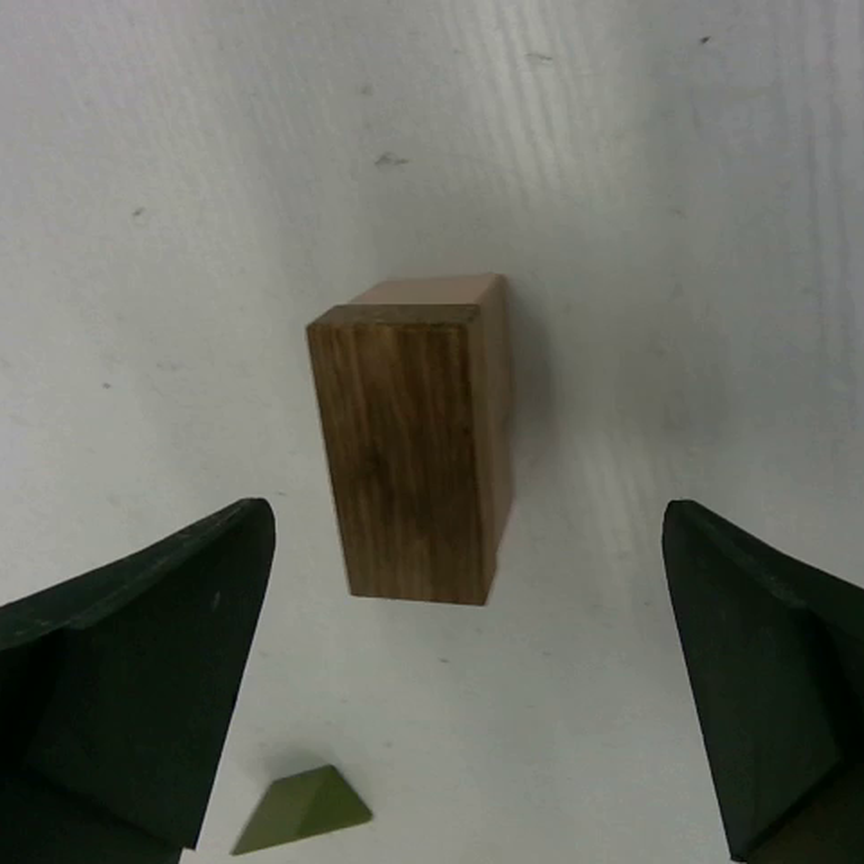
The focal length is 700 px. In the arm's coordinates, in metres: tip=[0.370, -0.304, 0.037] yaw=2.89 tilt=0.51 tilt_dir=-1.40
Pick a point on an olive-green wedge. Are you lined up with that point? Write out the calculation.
Olive-green wedge: at (299, 814)
Spot straight below the gripper: (460, 553)
Offset right in the picture ~ -0.058 m
Offset up in the picture ~ -0.114 m
Picture right, in the arm's axes = (cos(yaw), sin(yaw)) = (cos(2.89), sin(2.89)) = (-0.969, 0.249)
Picture up, in the arm's axes = (-sin(yaw), cos(yaw)) = (-0.249, -0.969)
Move = offset right * picture right + offset up * picture up = -0.058 * (-0.969, 0.249) + (-0.114) * (-0.249, -0.969) = (0.085, 0.096) m
Goal = tip + move = (0.370, -0.304) + (0.085, 0.096) = (0.455, -0.208) m
Distance to move = sqrt(0.085**2 + 0.096**2) = 0.128 m
Lined up (within 0.02 m)? 0.128 >= 0.02, so no
